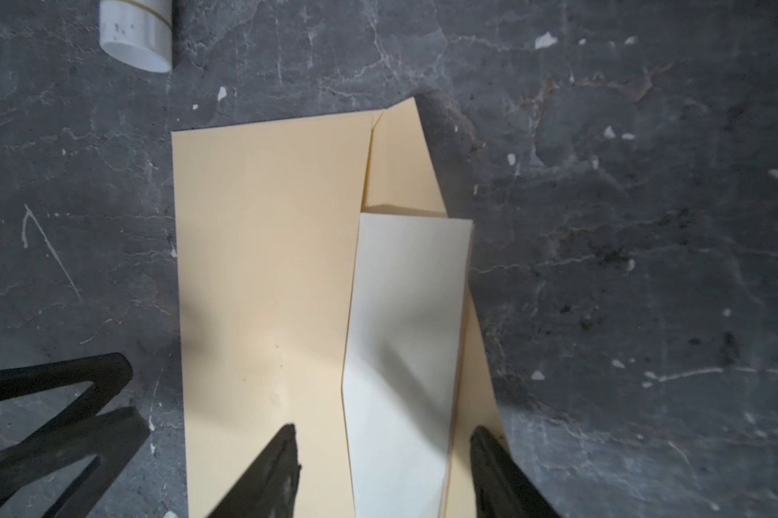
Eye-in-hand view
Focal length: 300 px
Question: If the envelope seen at (261,254)'s image x-coordinate (increasing rightward) were mistakenly reported using the white glue stick seen at (134,32)'s, would the value be too small or too large?
Answer: too small

Question: If I draw an arrow from the gripper to the envelope seen at (261,254), does it point right or left?
Answer: left

Question: If the gripper ignored the item closer to the image's top edge, which of the white glue stick seen at (134,32) or the envelope seen at (261,254) would it pick?
Answer: the envelope

Question: Nudging the white glue stick seen at (134,32) sideways with fingers on its right side in the camera's view: toward the gripper or away from the gripper?
Answer: away from the gripper

